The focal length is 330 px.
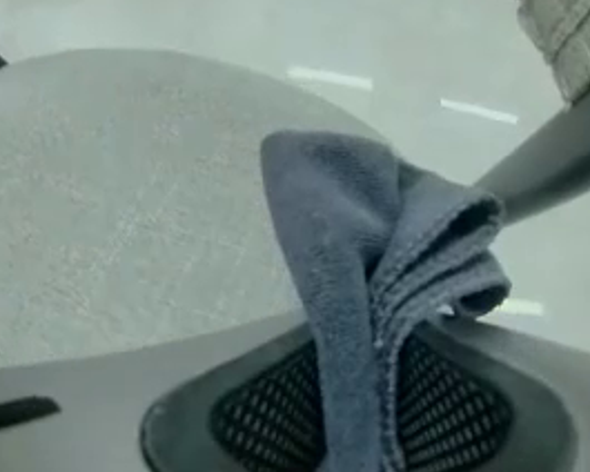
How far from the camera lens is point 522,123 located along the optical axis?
0.718 meters

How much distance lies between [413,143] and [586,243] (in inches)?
18.65

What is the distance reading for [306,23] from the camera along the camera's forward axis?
35.53 inches

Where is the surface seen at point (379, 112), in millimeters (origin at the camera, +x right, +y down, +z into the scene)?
(204, -301, 762)

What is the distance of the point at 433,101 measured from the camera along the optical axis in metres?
0.765

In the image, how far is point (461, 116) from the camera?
0.740 meters

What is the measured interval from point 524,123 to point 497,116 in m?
0.080

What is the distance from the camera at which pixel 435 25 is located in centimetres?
87.8

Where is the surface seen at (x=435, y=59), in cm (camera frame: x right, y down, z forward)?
(40.4, -51.1, 82.2)

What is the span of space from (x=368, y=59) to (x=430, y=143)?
33.0 centimetres

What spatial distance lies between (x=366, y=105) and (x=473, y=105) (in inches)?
11.69

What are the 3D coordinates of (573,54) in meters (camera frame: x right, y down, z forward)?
(0.100, -0.061, 0.082)

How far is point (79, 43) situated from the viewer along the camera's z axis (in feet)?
3.028

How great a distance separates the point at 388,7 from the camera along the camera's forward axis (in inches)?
36.09

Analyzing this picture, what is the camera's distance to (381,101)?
0.773 m

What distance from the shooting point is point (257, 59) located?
2.806 ft
